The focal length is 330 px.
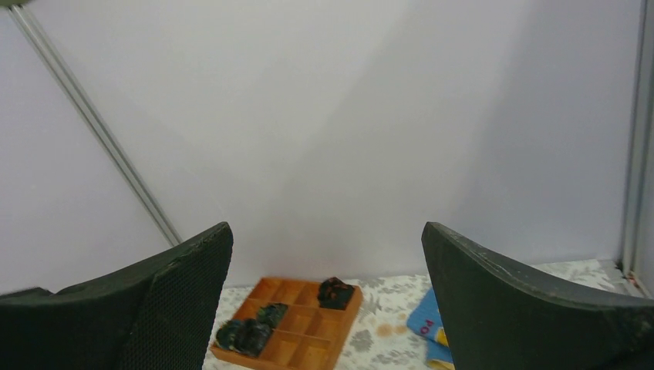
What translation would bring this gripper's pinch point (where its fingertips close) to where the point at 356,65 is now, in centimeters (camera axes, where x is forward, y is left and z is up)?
(52.8, -5.4, 27.0)

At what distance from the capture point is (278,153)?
2.708 ft

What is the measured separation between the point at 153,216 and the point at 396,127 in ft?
2.513

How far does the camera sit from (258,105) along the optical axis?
770 mm

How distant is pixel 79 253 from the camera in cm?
79.8

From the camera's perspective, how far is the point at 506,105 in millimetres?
656

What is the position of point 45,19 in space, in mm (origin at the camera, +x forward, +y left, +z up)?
(775, 667, 397)

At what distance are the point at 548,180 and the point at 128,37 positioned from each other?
990 millimetres

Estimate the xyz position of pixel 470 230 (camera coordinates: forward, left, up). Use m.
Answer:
(0.810, -0.342, -0.103)

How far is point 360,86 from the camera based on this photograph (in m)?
0.699

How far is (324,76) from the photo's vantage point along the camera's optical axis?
704mm

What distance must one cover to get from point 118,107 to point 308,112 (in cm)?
51.4

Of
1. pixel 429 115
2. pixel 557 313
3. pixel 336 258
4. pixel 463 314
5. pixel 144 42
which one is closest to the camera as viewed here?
pixel 557 313

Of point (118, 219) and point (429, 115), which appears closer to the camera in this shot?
point (429, 115)

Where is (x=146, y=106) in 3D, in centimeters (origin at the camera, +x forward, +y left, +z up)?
(83.7, 46.6, 20.8)

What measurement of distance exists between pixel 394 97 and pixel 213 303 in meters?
0.641

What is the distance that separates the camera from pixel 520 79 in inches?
24.61

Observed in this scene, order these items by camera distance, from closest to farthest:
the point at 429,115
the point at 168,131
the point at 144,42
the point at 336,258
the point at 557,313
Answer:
1. the point at 557,313
2. the point at 429,115
3. the point at 144,42
4. the point at 168,131
5. the point at 336,258

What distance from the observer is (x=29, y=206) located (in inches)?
28.43

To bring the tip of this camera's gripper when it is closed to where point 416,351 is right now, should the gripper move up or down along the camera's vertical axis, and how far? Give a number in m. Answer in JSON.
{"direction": "down", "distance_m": 0.341}

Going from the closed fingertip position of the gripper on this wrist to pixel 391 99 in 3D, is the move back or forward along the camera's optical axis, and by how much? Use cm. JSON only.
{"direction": "forward", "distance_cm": 54.8}

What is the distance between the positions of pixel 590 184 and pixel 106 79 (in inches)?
45.16

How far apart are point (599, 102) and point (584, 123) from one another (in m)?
0.043

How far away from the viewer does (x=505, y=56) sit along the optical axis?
24.08 inches

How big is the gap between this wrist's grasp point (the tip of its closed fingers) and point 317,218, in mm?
758

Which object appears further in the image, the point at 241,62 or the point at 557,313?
the point at 241,62

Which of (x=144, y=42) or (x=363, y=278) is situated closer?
(x=144, y=42)
